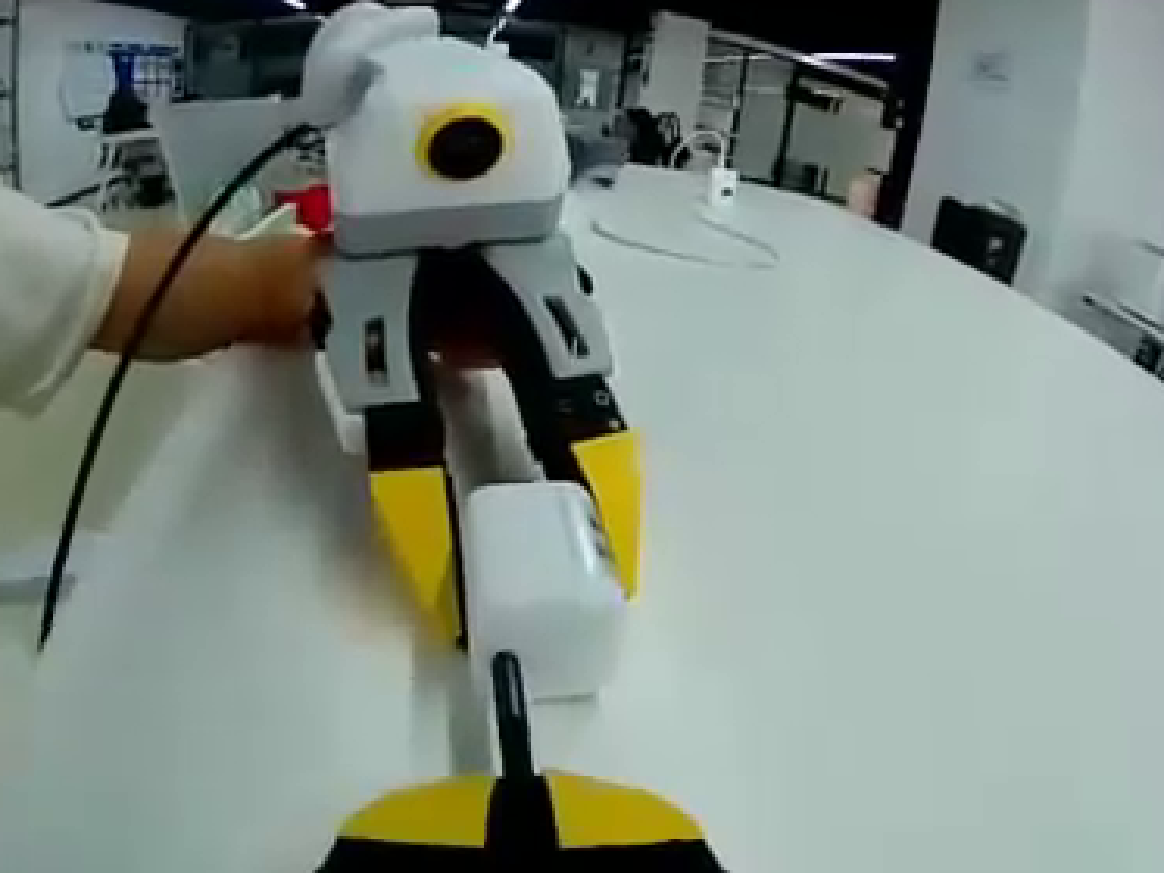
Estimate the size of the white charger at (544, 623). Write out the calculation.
True size: about 5.4 cm
Edge pixels: (544, 484), (544, 699)
Apparent size = 699 - 484 = 215 px
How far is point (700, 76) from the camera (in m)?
5.055
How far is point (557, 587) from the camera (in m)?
0.147
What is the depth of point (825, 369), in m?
0.393
